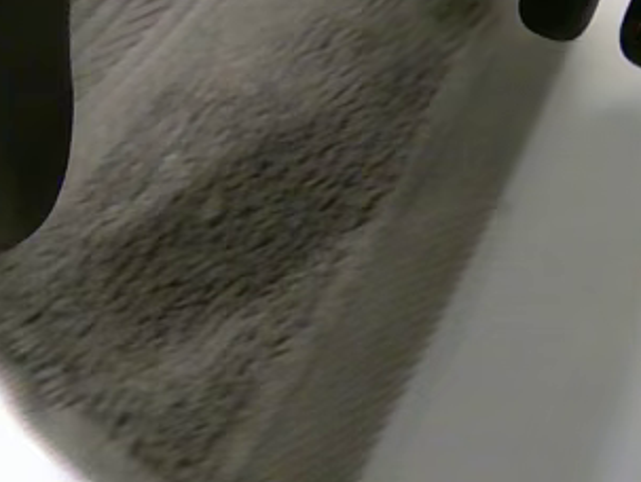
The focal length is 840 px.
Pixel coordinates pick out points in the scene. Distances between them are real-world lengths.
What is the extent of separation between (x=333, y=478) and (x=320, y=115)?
0.068 metres

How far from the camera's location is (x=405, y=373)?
14.1 centimetres

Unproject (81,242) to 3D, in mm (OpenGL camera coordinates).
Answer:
(-42, 0, -148)

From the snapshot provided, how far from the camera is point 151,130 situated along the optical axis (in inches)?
6.23

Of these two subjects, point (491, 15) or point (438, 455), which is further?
point (491, 15)

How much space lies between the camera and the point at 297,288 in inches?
5.71

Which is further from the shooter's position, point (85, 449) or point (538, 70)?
point (538, 70)

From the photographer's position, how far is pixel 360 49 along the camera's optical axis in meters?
0.173

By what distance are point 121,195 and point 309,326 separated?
0.138 ft

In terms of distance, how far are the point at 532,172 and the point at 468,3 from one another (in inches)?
1.84

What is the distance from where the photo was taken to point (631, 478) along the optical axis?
137 millimetres

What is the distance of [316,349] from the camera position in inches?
5.54

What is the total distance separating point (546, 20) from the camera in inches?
6.22

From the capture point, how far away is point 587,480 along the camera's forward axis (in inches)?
5.38

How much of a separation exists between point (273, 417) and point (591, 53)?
11.0 cm

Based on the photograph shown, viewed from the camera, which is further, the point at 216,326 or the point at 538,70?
the point at 538,70

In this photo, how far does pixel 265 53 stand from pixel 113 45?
3.1cm

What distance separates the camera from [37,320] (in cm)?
14.1

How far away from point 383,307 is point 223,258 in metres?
0.029

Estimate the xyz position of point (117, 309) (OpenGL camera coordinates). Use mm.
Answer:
(-34, -11, -142)

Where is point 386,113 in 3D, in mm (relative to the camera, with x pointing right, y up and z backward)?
(13, 26, -166)
